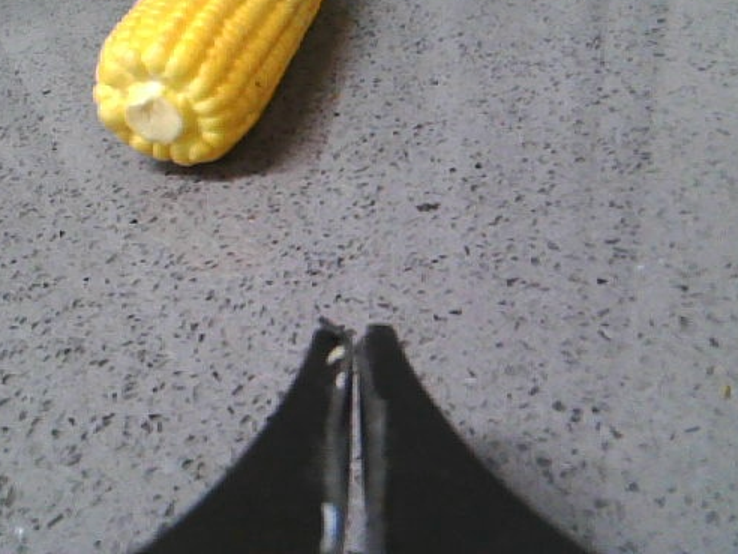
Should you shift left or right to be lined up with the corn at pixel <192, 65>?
left

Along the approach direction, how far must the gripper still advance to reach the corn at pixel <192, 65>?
~10.3cm

